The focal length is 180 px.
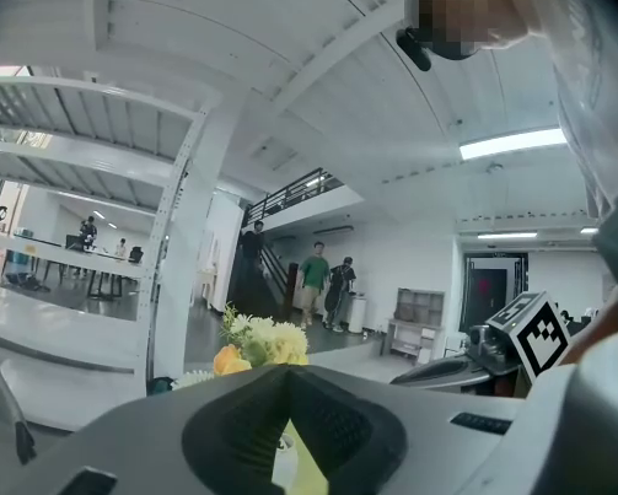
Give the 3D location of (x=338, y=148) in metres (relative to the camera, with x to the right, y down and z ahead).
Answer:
(0.402, -1.326, 2.347)

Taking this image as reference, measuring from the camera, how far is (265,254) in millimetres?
5368

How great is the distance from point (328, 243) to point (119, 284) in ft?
15.87

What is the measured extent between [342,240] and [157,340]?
4.33m

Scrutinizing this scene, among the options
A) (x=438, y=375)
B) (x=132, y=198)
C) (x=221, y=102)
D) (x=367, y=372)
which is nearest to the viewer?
(x=438, y=375)

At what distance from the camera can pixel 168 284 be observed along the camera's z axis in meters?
1.01

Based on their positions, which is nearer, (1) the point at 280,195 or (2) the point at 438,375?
(2) the point at 438,375

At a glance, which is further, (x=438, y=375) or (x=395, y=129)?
(x=395, y=129)

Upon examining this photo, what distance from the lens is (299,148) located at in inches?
79.72

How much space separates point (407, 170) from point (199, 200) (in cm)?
268.0

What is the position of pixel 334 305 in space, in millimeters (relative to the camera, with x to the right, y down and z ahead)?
(535, 1166, 3631)

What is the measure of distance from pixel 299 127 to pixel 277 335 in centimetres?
228.0

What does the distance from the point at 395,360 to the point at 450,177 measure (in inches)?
121.22

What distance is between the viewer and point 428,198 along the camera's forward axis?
9.788 feet

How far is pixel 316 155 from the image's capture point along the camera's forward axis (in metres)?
2.14

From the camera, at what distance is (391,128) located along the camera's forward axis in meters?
1.87

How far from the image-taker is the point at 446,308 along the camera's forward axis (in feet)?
8.99

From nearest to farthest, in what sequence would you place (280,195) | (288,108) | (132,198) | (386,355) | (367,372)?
(132,198), (288,108), (367,372), (386,355), (280,195)

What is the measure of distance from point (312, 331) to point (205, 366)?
7.350ft

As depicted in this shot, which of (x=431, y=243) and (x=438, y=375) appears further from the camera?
(x=431, y=243)

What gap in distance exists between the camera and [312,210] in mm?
4083

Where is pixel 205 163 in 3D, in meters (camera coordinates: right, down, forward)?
(-0.770, -0.657, 1.245)

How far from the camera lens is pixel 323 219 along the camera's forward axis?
4.50 m
